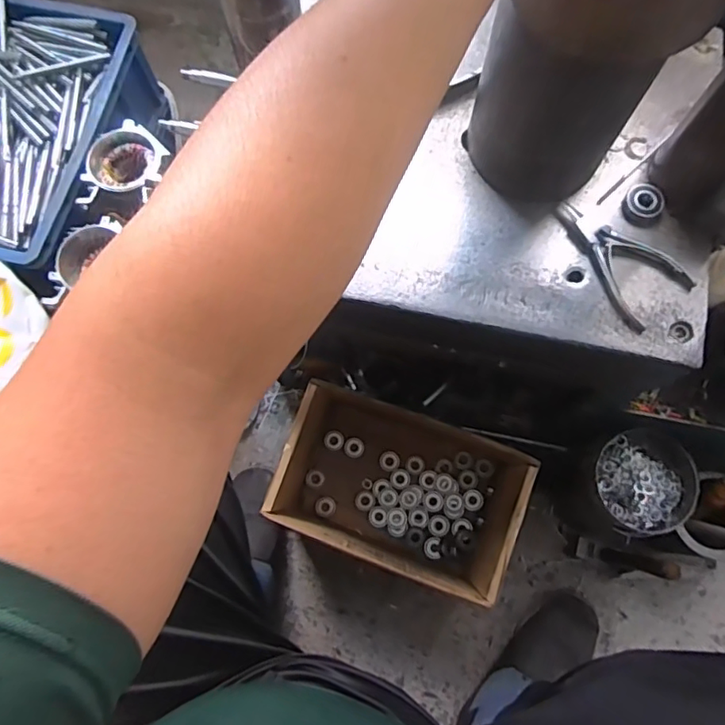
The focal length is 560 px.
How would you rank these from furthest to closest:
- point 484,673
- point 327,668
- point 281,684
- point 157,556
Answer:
point 484,673 > point 327,668 > point 281,684 > point 157,556

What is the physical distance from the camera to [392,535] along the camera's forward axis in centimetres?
85.2

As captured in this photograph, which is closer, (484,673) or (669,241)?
(669,241)

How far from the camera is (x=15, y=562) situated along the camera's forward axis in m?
0.172

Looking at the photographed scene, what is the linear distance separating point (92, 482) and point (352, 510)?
71.6 cm

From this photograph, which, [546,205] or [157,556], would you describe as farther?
[546,205]

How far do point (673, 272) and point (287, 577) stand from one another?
67.8 centimetres

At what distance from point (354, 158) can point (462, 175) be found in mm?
356

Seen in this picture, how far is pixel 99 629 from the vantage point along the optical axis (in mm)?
184

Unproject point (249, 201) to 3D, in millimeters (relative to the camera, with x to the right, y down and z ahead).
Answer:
(-40, -57, 198)

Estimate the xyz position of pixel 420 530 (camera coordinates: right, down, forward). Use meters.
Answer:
(0.087, 0.255, 0.845)

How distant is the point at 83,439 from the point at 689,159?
533mm

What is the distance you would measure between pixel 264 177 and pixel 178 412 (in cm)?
9.0

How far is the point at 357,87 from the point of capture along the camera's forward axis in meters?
0.218

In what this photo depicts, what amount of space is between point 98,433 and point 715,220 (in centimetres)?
53.9

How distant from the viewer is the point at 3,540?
6.78 inches

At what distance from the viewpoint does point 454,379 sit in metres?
0.865

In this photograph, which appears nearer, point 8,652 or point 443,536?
point 8,652

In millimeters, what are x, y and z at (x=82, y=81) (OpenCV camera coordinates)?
(-393, -395, 781)

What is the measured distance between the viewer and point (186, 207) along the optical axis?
193mm

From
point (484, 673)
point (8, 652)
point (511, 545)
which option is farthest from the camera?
point (484, 673)

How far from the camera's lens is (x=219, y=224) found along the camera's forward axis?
0.632 ft

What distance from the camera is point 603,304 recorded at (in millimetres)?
504
